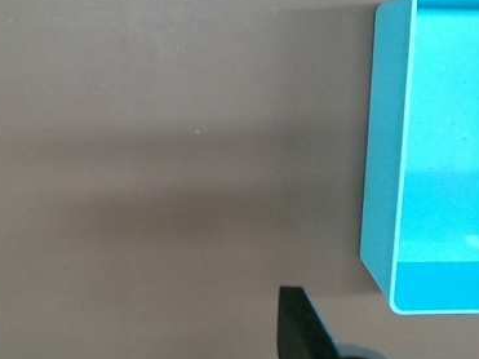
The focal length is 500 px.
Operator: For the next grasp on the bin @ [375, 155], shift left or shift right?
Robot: Right.
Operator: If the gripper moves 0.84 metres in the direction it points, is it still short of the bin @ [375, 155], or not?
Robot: No.
